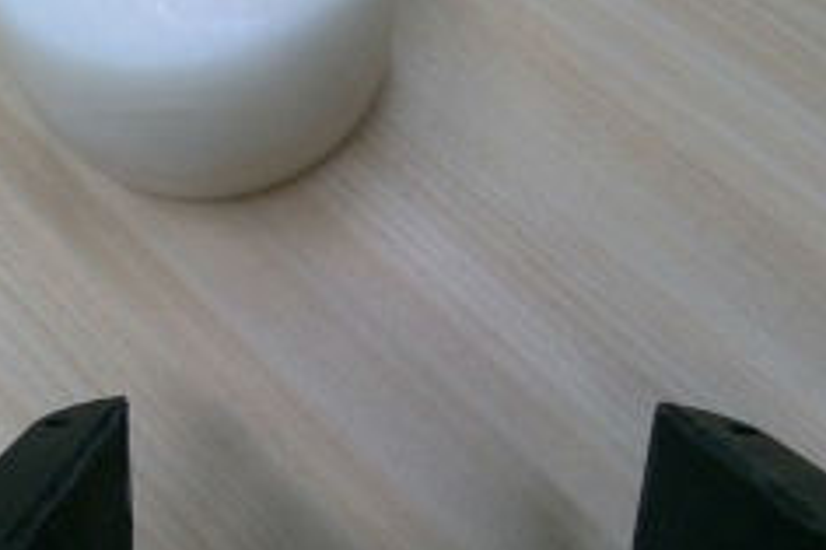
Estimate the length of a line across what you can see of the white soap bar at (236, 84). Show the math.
Actual span: about 5.5 cm
Opposite edges: (22, 84), (379, 84)
Span in the image = 379 - 22 = 357 px
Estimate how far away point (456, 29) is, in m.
0.14
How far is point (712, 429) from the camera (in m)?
0.08
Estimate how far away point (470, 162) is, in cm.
13.7
